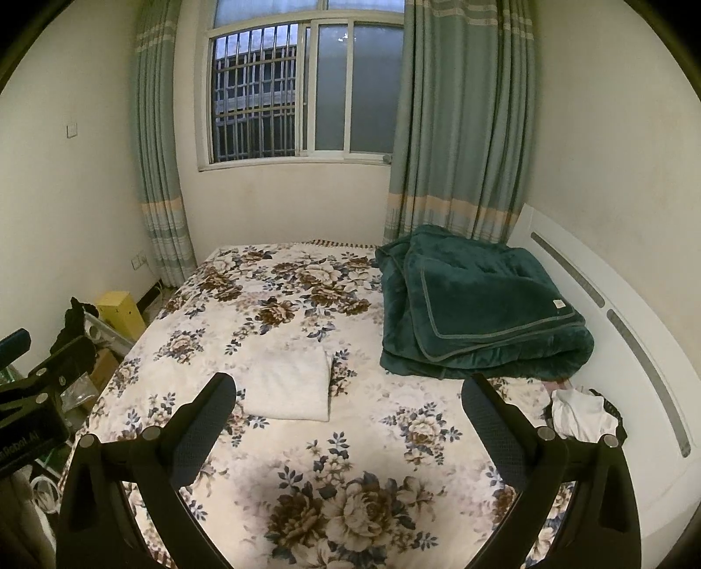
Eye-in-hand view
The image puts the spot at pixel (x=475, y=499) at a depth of 20.8 inches.
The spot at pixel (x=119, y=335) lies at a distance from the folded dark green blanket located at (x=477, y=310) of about 73.6 inches.
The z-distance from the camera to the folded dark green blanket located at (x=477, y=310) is 32.0 inches.
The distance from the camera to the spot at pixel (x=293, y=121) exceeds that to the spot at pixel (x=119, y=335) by 12.6 inches.
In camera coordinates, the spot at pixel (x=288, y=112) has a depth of 58.2 inches.
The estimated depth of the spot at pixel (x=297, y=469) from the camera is 24.0 inches.
